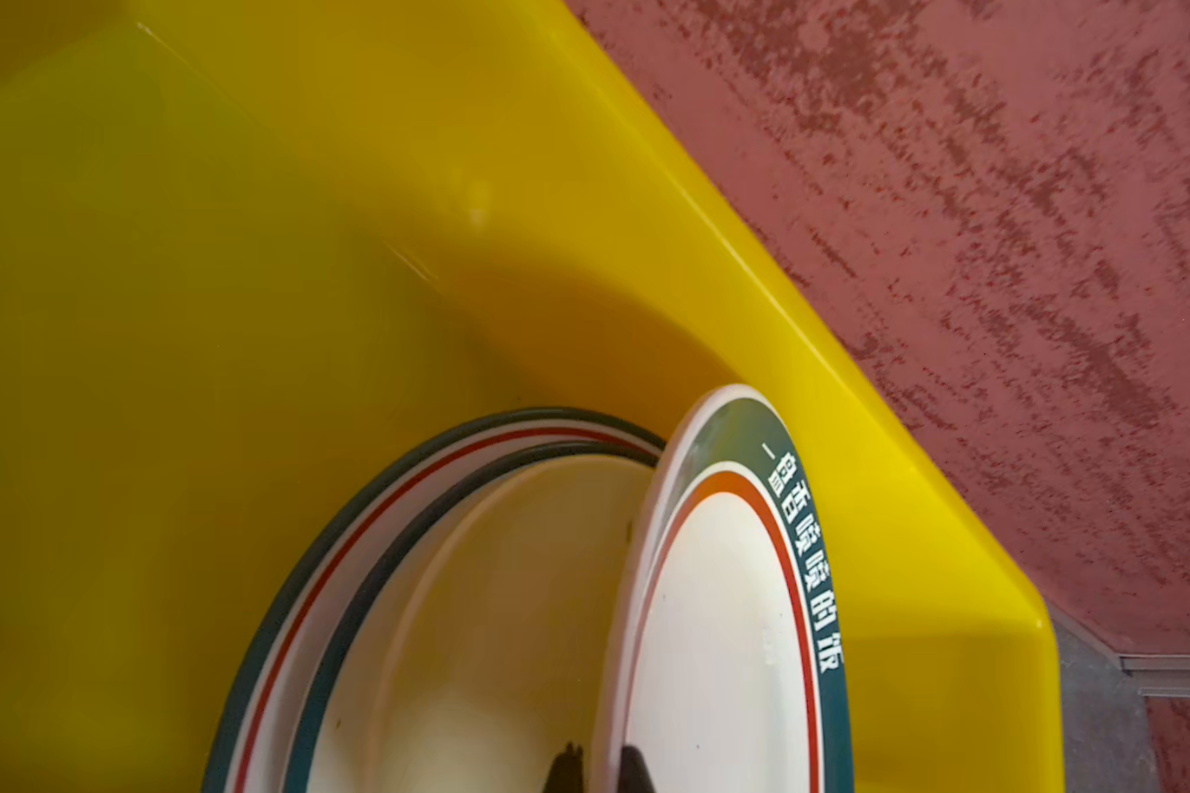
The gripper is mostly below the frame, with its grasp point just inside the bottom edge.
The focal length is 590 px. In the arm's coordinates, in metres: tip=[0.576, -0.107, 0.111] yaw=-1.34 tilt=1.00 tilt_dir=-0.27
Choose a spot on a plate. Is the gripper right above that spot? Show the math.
Plate: pixel (722, 696)
Going straight down, the gripper lands at: (397, 747)
Gap right in the picture: about 0.068 m
Gap up in the picture: about 0.012 m
Picture right, in the arm's axes = (cos(yaw), sin(yaw)) = (cos(-1.34), sin(-1.34)) = (0.229, -0.973)
Picture up, in the arm's axes = (-sin(yaw), cos(yaw)) = (0.973, 0.229)
Move = gap right * picture right + gap up * picture up = 0.068 * (0.229, -0.973) + 0.012 * (0.973, 0.229) = (0.027, -0.063) m
Goal = tip + move = (0.576, -0.107) + (0.027, -0.063) = (0.603, -0.170) m
Distance to move = sqrt(0.027^2 + (-0.063)^2) = 0.069 m
Lined up (within 0.02 m)? 0.069 >= 0.02, so no
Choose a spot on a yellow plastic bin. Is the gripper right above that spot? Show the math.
Yellow plastic bin: pixel (213, 207)
Going straight down, the gripper lands at: (397, 747)
Gap right in the picture: about -0.070 m
Gap up in the picture: about 0.132 m
Picture right, in the arm's axes = (cos(yaw), sin(yaw)) = (cos(-1.34), sin(-1.34)) = (0.229, -0.973)
Picture up, in the arm's axes = (-sin(yaw), cos(yaw)) = (0.973, 0.229)
Move = gap right * picture right + gap up * picture up = -0.070 * (0.229, -0.973) + 0.132 * (0.973, 0.229) = (0.112, 0.098) m
Goal = tip + move = (0.576, -0.107) + (0.112, 0.098) = (0.688, -0.009) m
Distance to move = sqrt(0.112^2 + 0.098^2) = 0.149 m
Lined up (within 0.02 m)? 0.149 >= 0.02, so no
